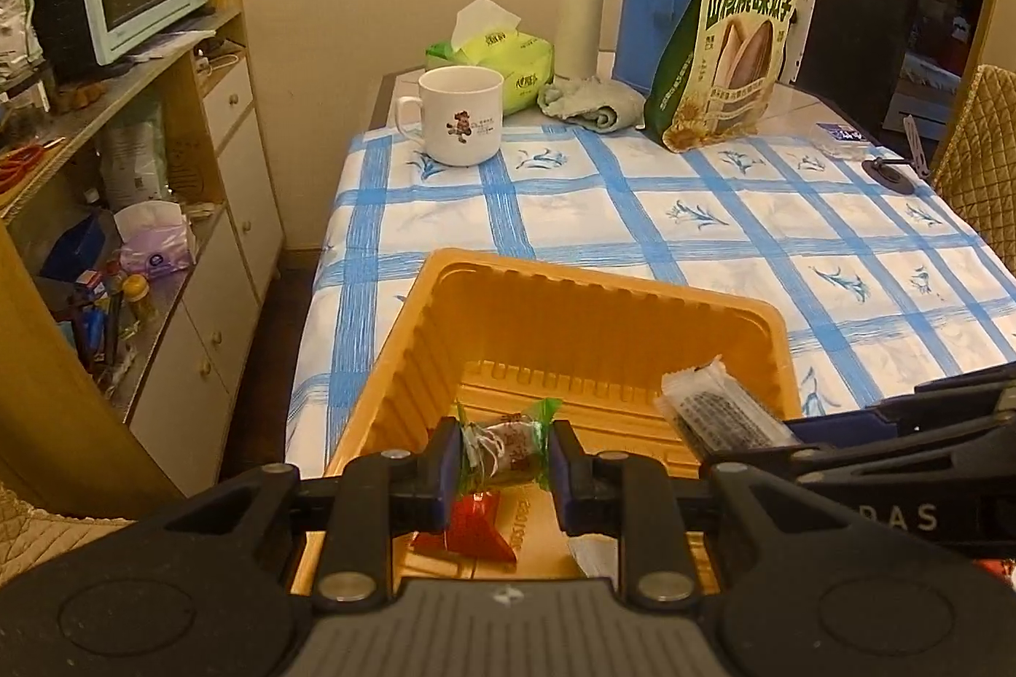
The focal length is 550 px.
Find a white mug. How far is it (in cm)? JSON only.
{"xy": [462, 98], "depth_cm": 47.0}
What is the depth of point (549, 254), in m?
0.423
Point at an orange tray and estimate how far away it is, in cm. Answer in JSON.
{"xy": [486, 332], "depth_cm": 33.0}
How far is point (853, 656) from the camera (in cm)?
4.0
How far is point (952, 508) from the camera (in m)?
0.075
